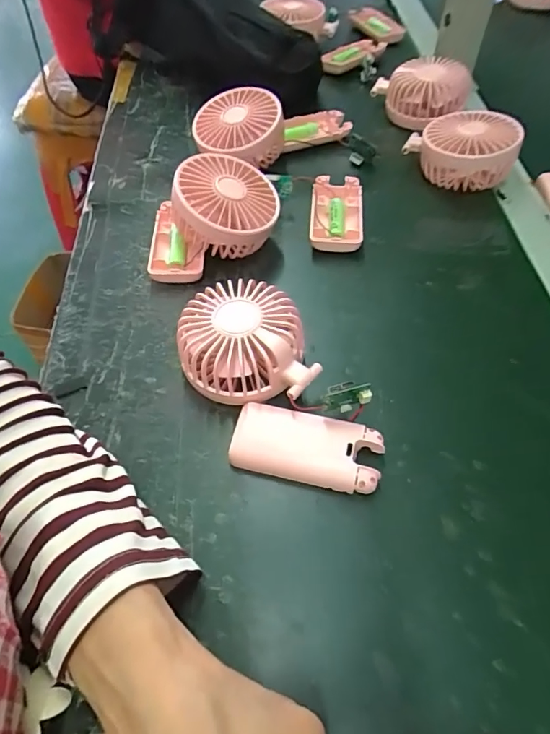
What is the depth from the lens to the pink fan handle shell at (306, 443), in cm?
30.3
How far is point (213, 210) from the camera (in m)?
0.372
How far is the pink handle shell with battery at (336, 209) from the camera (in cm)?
43.6
